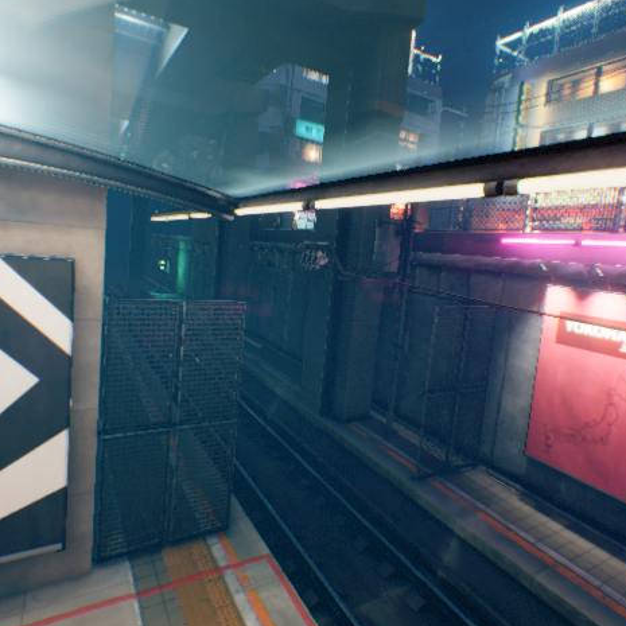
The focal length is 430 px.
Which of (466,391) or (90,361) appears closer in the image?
(90,361)

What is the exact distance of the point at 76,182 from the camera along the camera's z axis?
6.72m

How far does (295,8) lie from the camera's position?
1237 cm

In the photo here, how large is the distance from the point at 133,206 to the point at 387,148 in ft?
176

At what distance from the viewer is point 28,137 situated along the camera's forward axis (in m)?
5.06

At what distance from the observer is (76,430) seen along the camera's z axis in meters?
7.36

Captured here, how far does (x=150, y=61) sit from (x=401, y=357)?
65.0 ft

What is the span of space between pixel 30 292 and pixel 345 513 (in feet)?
31.6

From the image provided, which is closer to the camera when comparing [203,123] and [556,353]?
[556,353]

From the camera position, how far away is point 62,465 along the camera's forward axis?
258 inches

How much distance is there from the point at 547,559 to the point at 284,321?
17.5 m

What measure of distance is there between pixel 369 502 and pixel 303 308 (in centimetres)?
1188

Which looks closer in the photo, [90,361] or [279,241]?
[90,361]

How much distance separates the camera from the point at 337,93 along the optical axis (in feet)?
49.5

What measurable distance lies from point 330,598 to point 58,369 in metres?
7.06

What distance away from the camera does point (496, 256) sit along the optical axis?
1294cm

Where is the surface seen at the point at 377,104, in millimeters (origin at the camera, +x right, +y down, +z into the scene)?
(2163, -6981, 14014)

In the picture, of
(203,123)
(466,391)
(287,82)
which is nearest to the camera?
(466,391)

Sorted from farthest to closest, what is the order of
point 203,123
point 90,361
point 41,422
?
point 203,123, point 90,361, point 41,422

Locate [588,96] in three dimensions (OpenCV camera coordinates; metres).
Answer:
(15.85, -12.47, 23.81)

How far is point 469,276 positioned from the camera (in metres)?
13.4

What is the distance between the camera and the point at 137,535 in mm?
8975

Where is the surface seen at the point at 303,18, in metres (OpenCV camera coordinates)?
(-0.28, -9.07, 12.84)
